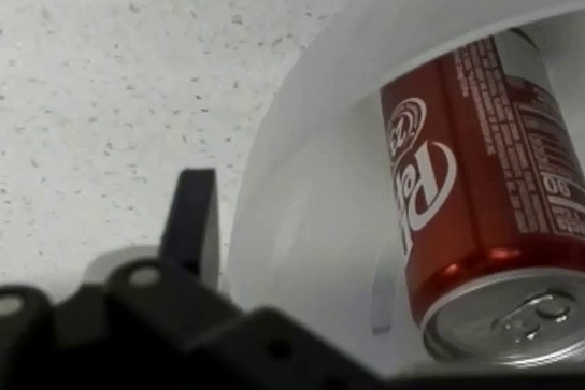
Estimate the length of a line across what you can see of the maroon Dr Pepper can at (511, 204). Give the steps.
True size ≈ 5.4 cm
Edge pixels: (404, 243), (584, 178)
Size in pixels = √((584 − 404)² + (243 − 178)²) = 191 px
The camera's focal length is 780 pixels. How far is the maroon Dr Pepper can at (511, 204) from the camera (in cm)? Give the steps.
Distance from the camera = focal length × true size ÷ size in pixels = 780 × 5.4 ÷ 191 = 22.1 cm
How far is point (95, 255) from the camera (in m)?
0.366
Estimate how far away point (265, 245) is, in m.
0.243
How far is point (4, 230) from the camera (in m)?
0.351
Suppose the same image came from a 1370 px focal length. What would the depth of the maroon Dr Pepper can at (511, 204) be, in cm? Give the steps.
Distance from the camera = focal length × true size ÷ size in pixels = 1370 × 5.4 ÷ 191 = 38.7 cm
